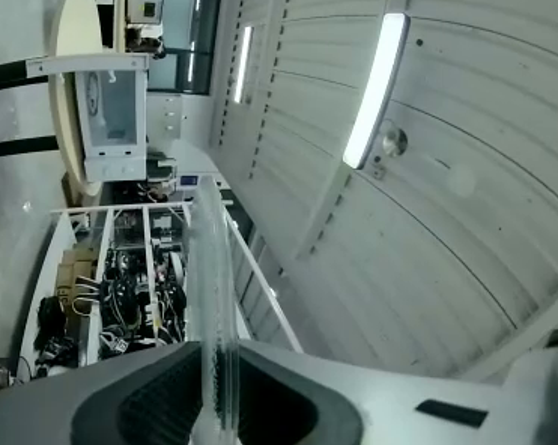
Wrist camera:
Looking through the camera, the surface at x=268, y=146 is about 3.73 m away.
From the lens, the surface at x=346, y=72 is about 2.28 m away.
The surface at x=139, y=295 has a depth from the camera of 1.50 m.
